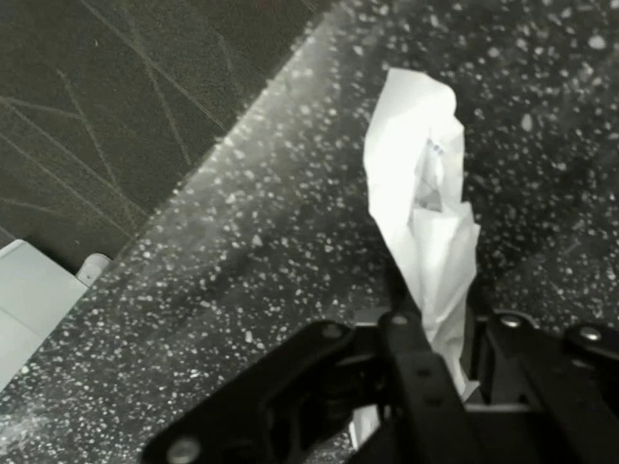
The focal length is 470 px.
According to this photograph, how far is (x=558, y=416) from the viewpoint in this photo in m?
0.081

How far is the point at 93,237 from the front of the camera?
4.076 ft

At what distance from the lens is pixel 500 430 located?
0.286 feet

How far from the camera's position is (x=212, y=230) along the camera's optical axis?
0.547 feet

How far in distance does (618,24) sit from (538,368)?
95 mm

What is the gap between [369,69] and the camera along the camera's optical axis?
136 millimetres

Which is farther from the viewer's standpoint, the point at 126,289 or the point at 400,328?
the point at 126,289

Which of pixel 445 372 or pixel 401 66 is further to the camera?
pixel 401 66

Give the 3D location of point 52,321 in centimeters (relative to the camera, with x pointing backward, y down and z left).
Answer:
(-110.3, 20.1, 57.5)

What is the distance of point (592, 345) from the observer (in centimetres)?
11.1

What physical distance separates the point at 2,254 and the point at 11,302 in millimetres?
134

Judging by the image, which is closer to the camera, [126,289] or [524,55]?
[524,55]

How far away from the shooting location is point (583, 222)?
147 millimetres

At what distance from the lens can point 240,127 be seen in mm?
149

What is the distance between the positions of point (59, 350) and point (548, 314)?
19.3cm

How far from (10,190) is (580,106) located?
1.340 metres

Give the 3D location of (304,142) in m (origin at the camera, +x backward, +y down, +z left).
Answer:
(-0.148, -0.028, 0.001)

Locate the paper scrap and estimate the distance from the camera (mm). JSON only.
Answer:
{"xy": [427, 238], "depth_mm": 137}
